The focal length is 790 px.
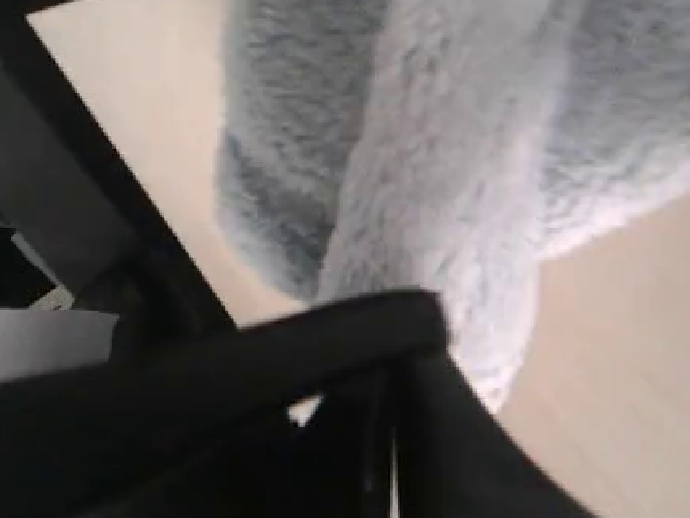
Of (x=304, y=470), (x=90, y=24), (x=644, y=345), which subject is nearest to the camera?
(x=304, y=470)

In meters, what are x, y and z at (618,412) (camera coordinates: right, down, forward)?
(0.048, 0.027, 0.141)

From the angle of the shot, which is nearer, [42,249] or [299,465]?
[299,465]

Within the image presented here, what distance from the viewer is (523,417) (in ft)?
0.527

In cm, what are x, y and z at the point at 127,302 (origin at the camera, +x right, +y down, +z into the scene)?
(-11.5, 2.2, 43.4)

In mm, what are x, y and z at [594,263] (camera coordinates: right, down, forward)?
(42, 1, 133)

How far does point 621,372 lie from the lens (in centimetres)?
13.7

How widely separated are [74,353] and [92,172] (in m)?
0.089

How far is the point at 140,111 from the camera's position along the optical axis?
0.246 meters

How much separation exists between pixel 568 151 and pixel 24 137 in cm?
32.9

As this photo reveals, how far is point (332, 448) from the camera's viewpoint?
8.5 centimetres

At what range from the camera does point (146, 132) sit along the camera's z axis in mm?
249

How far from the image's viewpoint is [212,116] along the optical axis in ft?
0.705

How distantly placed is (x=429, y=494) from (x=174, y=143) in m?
0.180

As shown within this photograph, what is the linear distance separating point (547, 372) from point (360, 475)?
0.080m

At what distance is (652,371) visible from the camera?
132 mm

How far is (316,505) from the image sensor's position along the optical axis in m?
0.074

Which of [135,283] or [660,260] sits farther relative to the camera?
[135,283]

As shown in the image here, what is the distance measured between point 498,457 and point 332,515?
19 millimetres

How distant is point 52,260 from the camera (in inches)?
18.83

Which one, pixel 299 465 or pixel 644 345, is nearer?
pixel 299 465

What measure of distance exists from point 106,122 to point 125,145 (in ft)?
0.042

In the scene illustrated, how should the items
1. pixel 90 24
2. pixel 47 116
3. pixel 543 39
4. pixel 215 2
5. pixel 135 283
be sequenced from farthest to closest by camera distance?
pixel 135 283 → pixel 47 116 → pixel 90 24 → pixel 215 2 → pixel 543 39
